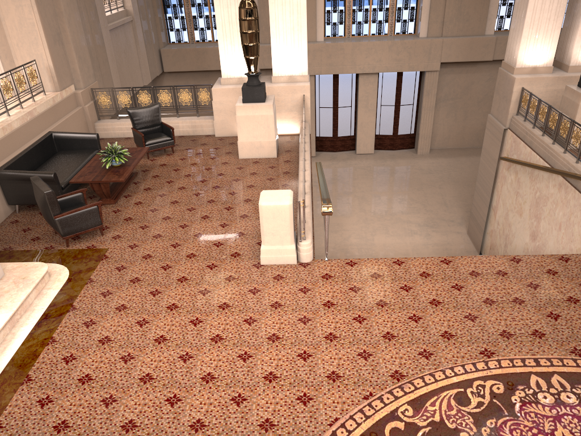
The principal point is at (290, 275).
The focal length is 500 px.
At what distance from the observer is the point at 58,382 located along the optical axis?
456 centimetres

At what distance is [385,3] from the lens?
15682mm

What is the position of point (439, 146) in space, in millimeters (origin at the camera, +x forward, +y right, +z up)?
(17796, 5302, 4578)

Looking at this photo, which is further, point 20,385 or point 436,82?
point 436,82

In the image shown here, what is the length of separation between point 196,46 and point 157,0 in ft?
5.54

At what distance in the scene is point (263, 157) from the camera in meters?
9.21

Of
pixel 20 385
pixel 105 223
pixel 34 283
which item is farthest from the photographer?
pixel 105 223

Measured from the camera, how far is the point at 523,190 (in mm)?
9414

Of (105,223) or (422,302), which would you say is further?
(105,223)

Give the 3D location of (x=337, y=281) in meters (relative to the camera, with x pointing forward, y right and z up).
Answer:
(5.75, 0.55, -0.07)

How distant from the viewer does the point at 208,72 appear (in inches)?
654

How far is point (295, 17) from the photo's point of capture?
30.7 ft

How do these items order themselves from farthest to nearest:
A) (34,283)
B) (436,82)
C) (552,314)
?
(436,82), (34,283), (552,314)

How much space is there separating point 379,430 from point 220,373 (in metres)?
1.51

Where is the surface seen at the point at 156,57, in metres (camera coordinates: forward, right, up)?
(15.58, -4.17, 6.79)

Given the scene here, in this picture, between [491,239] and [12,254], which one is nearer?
[12,254]

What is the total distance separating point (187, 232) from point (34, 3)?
5.46 meters

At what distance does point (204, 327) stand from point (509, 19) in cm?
1581

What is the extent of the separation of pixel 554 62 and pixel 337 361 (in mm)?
9165

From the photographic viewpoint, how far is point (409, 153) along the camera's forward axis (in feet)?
57.4

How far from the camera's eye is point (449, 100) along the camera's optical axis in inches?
666

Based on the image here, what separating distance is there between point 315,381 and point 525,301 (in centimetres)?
252

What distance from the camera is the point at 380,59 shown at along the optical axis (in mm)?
15673
